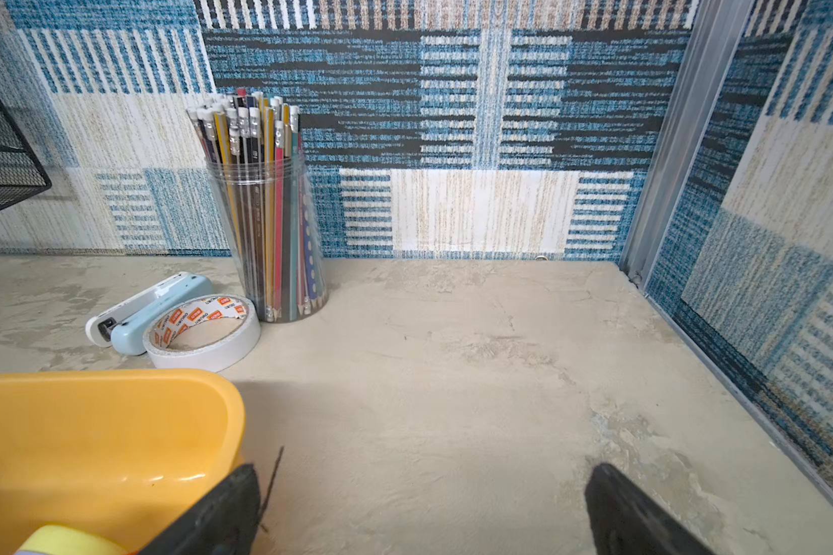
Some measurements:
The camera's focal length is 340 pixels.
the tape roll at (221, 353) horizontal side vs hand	left
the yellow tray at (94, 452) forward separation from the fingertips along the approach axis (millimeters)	86
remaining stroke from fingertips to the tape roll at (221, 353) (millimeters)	178
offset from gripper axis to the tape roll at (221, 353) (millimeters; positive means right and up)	[-179, -85]
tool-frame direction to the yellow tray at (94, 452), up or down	down
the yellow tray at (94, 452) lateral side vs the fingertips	left
